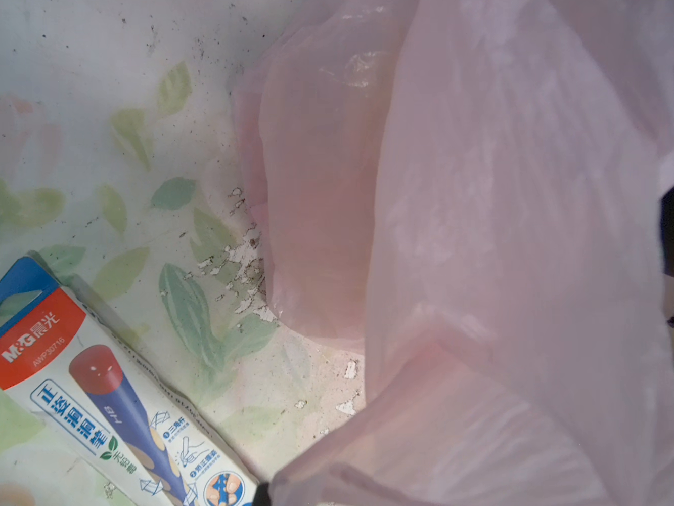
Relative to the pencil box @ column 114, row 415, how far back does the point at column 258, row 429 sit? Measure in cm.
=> About 5.1 cm.
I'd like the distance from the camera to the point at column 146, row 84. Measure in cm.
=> About 18.5 cm.
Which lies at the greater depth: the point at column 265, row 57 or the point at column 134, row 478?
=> The point at column 265, row 57.
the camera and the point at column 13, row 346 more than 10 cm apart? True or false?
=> True.
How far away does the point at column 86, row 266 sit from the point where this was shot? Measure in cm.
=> About 15.9 cm.
